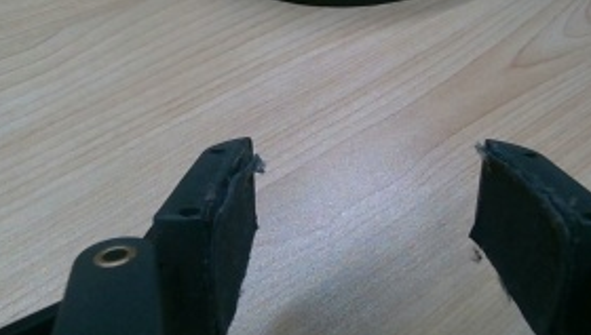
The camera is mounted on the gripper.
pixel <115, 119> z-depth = 7 inches
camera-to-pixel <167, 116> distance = 7 inches
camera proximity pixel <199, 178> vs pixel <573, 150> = Pixel <199, 178>
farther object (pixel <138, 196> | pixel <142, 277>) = Pixel <138, 196>
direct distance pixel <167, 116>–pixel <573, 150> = 5 inches
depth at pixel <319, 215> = 5 inches
